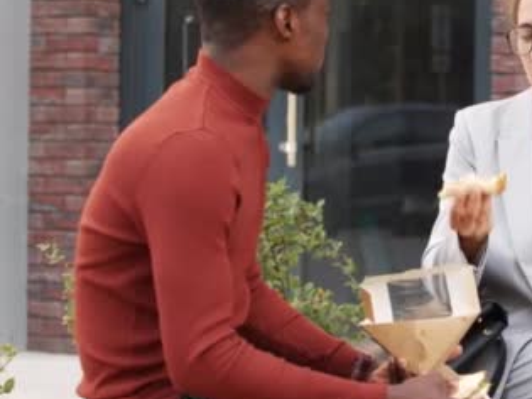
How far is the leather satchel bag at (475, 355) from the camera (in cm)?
441.4
